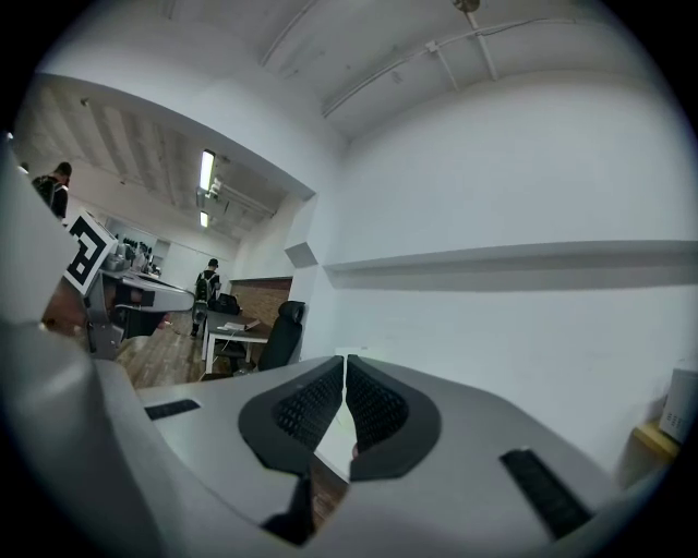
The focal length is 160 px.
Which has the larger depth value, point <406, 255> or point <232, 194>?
point <232, 194>
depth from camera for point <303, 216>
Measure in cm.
roughly 144 centimeters
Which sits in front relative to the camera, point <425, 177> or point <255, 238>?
point <425, 177>
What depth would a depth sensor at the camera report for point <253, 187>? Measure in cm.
roughly 285 centimeters
